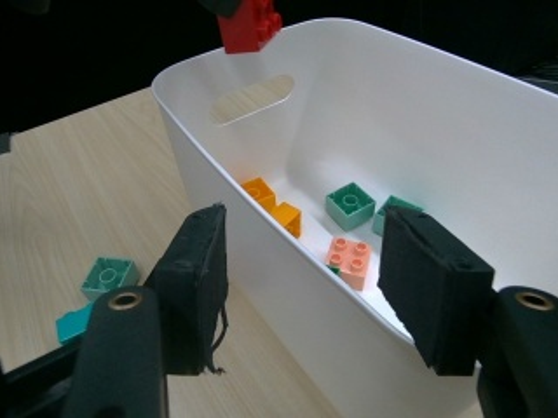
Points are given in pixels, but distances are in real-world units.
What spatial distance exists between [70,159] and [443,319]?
0.46 metres

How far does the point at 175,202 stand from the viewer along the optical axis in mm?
377

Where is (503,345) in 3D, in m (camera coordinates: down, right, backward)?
(0.022, 0.036, -0.061)

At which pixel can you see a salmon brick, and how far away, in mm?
[349, 258], 290 mm

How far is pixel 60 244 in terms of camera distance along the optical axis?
1.132ft

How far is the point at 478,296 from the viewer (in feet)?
0.23

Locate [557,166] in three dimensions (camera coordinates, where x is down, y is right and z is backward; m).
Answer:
(-0.026, 0.166, -0.227)

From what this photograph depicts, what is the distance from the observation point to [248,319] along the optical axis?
0.939 ft

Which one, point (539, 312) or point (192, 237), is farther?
point (192, 237)

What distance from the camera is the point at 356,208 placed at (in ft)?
1.09

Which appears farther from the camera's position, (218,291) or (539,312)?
(218,291)

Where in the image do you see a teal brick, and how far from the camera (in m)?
(349, 204), 0.330 m

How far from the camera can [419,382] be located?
0.11 metres

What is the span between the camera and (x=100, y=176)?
41.0cm

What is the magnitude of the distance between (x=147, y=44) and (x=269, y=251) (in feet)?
3.06

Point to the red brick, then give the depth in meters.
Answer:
(250, 25), 0.178 meters

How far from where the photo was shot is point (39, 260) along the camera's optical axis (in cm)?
33.3

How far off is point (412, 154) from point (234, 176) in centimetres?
15.7

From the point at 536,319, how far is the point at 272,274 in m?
0.14

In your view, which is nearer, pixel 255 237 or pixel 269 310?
pixel 255 237
